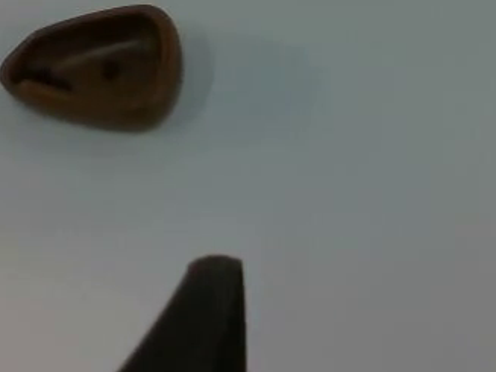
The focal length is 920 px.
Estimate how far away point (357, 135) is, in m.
0.471
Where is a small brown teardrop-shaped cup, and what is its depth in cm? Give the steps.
Pixel: (96, 69)
Edges: (0, 68), (182, 68)
Size in the image = 182 - 0 = 182 px
Physical size ≈ 9.7 cm
Depth = focal length · physical size / size in the image = 920 · 9.7 / 182 = 49.0 cm
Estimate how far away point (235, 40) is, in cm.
51.7
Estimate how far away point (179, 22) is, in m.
0.528
